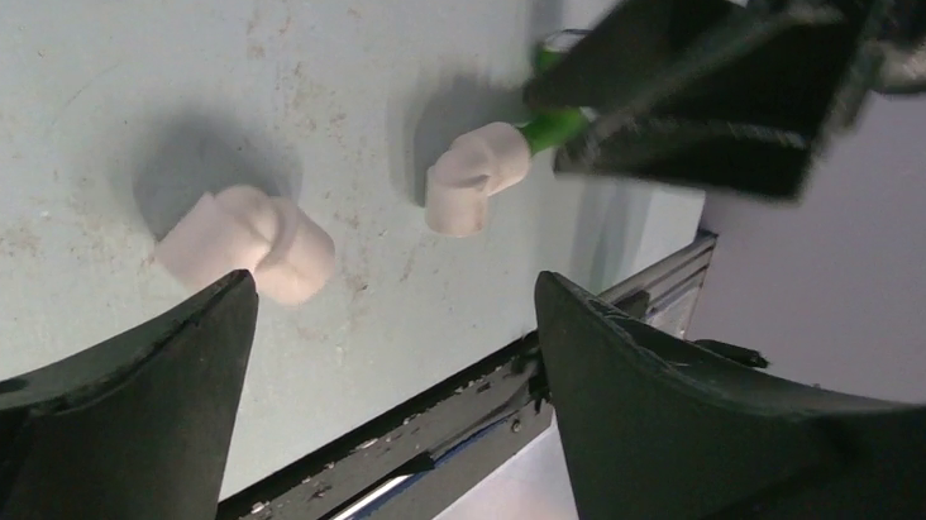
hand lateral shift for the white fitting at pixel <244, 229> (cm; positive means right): -5
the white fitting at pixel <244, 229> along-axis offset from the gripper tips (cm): 4
